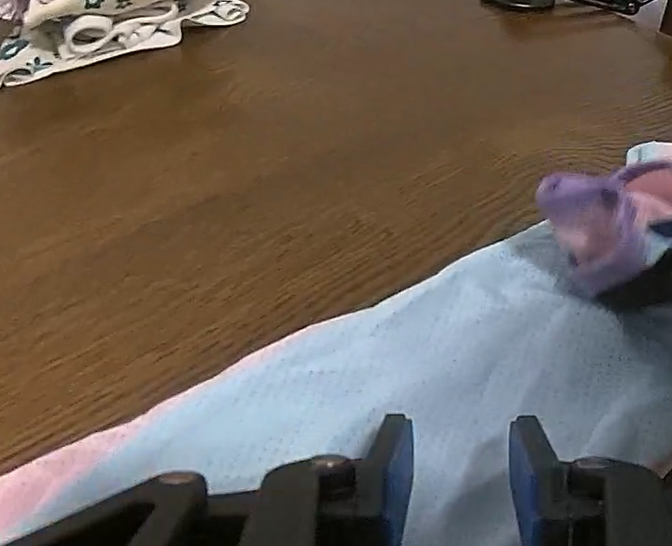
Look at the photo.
Give me the range from the camera to pixel [10, 152]. (in inches) Digits only.
13.5

Give me the range from the camera to pixel [617, 421]. (in inches) Digits only.
7.4

Give me the range from the camera to pixel [228, 298]. (in inches) Digits only.
9.9

